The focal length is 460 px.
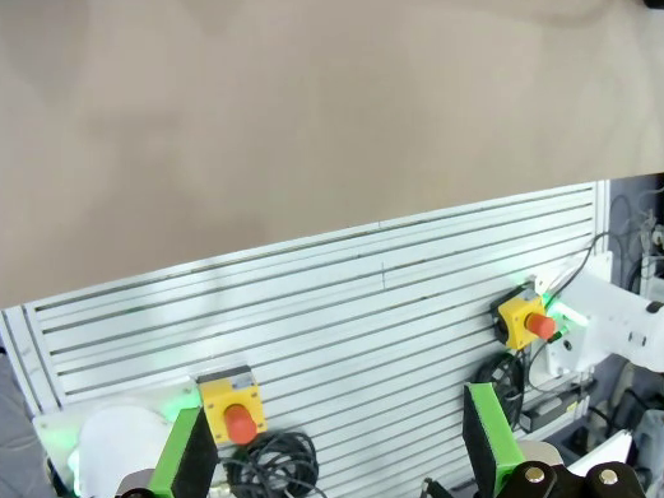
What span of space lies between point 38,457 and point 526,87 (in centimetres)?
164.3

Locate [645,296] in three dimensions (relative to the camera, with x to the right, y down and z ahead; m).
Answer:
(1.775, 0.241, 2.198)

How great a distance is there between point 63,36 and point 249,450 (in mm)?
578

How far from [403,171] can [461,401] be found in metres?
0.499

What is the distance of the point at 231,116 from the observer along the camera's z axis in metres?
0.401

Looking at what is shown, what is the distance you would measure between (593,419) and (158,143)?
256.3 cm

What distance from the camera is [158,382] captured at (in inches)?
22.43

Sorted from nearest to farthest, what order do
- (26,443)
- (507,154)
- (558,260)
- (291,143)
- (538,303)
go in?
1. (291,143)
2. (507,154)
3. (538,303)
4. (558,260)
5. (26,443)

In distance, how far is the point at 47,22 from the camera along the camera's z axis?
31.6 cm

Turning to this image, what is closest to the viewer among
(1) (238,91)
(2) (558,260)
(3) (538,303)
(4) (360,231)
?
(1) (238,91)

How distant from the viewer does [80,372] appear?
0.525 meters

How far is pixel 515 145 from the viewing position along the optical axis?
0.530 m

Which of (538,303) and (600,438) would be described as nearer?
(538,303)

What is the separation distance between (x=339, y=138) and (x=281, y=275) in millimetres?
226

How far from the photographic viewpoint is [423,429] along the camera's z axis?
77.0 centimetres

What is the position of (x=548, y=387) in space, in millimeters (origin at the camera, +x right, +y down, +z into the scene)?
(448, 281, 855)

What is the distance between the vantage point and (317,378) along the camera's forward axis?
0.661 meters

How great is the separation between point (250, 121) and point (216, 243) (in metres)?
0.117

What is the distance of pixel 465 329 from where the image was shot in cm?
74.8

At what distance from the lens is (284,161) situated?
1.410 feet

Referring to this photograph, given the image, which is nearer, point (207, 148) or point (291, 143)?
point (207, 148)

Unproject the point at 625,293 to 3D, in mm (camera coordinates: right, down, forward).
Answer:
(518, 72, 703)

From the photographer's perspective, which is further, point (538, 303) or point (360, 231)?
point (538, 303)
